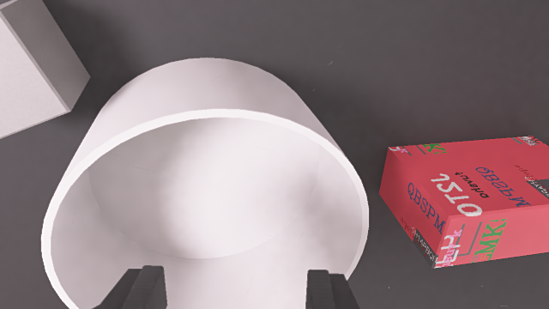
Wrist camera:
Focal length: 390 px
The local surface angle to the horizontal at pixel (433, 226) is 90°.
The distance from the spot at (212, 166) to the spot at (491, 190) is 0.12 meters.
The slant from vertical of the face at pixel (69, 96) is 0°.
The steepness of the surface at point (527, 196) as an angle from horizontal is 90°.
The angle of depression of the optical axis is 57°.
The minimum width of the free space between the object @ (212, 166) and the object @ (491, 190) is 0.03 meters.
